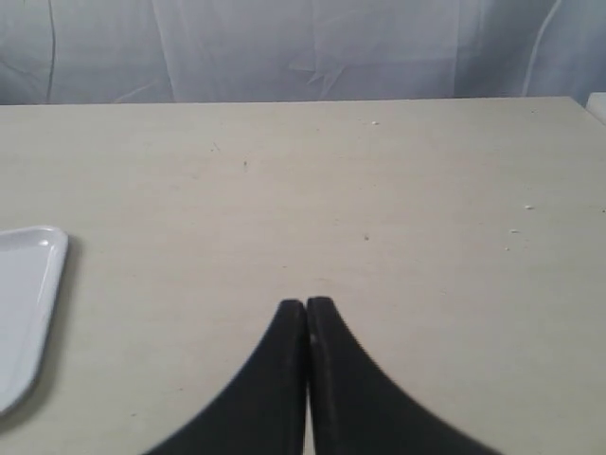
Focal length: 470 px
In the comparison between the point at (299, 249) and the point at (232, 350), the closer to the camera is the point at (232, 350).
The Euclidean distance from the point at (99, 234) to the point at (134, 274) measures 7.2 centimetres.
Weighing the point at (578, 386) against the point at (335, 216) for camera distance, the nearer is the point at (578, 386).
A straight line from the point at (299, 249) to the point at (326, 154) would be 17.6 centimetres long.
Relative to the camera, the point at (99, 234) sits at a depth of 43.1 centimetres.
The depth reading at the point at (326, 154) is 54.7 centimetres.
